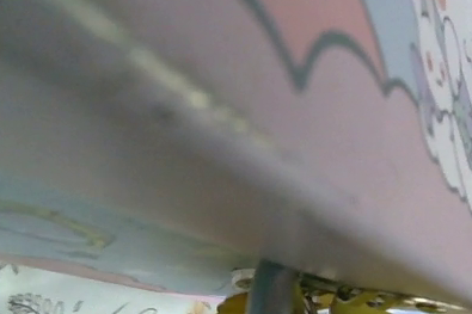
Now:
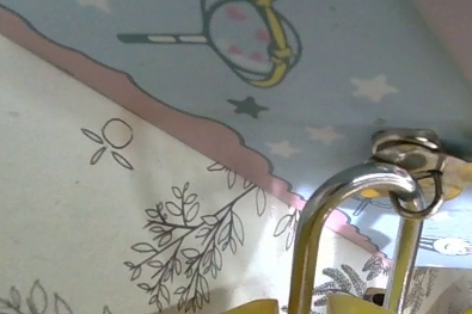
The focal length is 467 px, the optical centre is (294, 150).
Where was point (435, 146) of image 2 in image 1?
moved
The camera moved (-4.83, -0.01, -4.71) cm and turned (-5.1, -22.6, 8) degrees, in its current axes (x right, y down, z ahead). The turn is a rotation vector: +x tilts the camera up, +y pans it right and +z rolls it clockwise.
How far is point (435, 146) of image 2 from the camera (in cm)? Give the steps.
Match in image 1: it moved, so can't triangulate
Depth ~ 7.8 cm
